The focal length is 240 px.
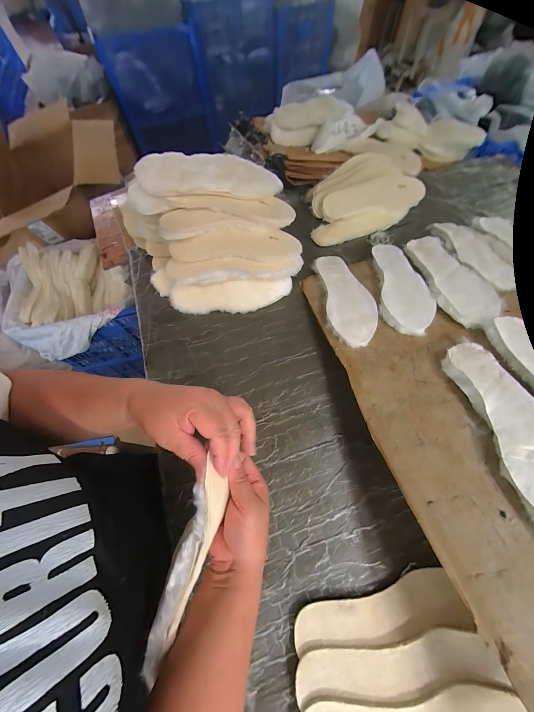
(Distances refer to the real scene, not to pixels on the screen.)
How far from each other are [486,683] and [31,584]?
48.7 cm

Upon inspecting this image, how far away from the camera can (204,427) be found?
0.227 meters

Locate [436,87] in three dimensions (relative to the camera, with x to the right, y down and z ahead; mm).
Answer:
(631, -999, 878)

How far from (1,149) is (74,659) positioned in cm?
160.4

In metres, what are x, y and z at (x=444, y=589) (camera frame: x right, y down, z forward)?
(0.246, 0.325, 0.328)

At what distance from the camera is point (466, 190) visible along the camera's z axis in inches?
26.76

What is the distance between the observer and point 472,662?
0.283 metres

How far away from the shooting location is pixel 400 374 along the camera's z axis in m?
0.396

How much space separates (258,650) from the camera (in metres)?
0.315

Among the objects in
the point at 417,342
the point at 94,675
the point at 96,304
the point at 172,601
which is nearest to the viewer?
the point at 94,675

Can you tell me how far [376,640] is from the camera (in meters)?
0.305

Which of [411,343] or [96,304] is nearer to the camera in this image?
[411,343]

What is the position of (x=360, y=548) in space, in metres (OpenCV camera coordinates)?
(0.144, 0.295, 0.363)

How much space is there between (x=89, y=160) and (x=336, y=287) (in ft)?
4.361

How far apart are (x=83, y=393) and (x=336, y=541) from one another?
0.414m

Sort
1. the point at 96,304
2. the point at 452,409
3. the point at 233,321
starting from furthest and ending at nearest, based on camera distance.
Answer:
the point at 96,304
the point at 233,321
the point at 452,409

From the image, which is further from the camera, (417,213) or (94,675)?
(417,213)

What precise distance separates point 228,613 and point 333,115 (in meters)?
1.158

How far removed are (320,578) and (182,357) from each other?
445mm

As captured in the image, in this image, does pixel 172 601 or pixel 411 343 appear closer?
pixel 172 601

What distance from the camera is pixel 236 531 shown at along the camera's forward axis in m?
0.245

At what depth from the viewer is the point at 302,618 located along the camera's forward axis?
31.9 cm

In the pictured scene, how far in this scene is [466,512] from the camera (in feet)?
0.912
